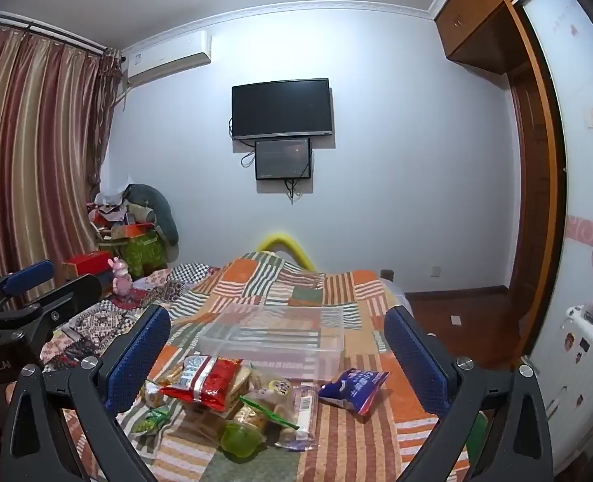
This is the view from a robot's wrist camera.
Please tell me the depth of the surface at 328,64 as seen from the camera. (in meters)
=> Seen from the camera, the surface at 328,64 lies at a depth of 1.60 meters.
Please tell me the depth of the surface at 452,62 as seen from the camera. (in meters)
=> Seen from the camera, the surface at 452,62 lies at a depth of 1.46 meters.
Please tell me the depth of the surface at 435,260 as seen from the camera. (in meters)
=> Seen from the camera, the surface at 435,260 lies at a depth of 1.85 meters.
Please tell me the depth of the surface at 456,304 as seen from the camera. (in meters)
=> Seen from the camera, the surface at 456,304 lies at a depth of 1.79 meters.
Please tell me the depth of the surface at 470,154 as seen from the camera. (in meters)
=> Seen from the camera, the surface at 470,154 lies at a depth of 1.63 meters.
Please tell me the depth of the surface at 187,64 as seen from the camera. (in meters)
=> Seen from the camera, the surface at 187,64 lies at a depth of 1.66 meters.
